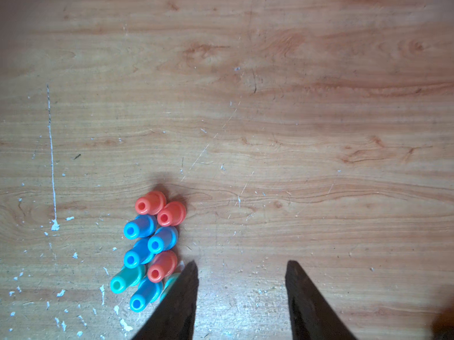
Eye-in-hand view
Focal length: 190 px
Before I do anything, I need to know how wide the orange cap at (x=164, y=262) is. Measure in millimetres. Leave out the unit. 27
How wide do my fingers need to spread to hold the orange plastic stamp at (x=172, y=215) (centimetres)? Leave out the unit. 3.2
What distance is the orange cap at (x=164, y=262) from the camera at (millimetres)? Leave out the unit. 210
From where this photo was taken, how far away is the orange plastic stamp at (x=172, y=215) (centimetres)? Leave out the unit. 20.9
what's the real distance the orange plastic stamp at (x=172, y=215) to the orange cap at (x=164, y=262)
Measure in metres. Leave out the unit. 0.049
